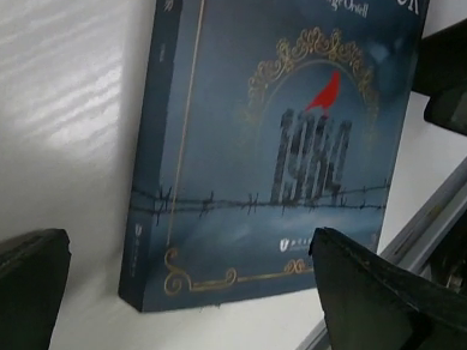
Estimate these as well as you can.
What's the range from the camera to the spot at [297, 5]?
17.2 centimetres
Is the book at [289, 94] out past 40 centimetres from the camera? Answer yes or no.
No
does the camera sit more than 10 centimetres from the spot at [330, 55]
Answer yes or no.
Yes
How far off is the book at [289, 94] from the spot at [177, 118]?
4.9 centimetres
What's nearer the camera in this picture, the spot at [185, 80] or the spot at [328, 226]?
The spot at [185, 80]
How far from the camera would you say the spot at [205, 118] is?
15.6 centimetres
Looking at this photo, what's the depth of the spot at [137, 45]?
15.3 centimetres
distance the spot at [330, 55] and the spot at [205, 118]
6.5 centimetres
